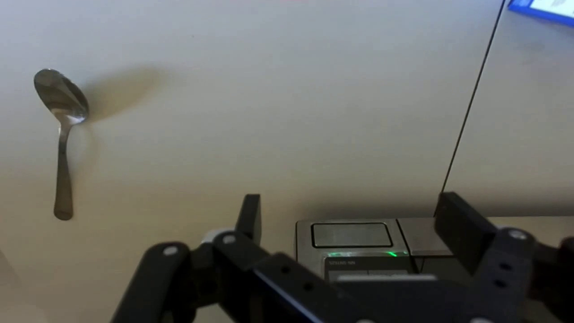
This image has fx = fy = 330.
how long is the thing, the rectangular outlined button
Give it in inches. Just the number. Answer: 2.6
The rectangular outlined button — depth? Give it in inches. Just the number. Answer: 10.9
How far into the scene is the spoon, counting from the camera? Give it in inches. Just the number. Answer: 11.3
